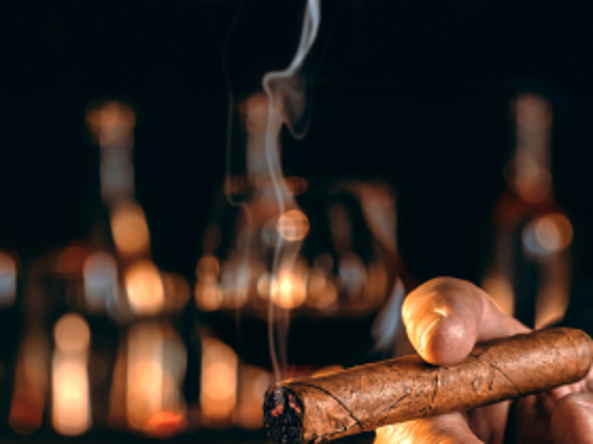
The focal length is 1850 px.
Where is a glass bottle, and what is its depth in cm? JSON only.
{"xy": [530, 226], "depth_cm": 167.4}
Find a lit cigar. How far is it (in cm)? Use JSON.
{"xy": [421, 387], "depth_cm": 61.0}
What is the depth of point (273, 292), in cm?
104.5
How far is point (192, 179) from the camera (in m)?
1.854
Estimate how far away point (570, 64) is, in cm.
181.0
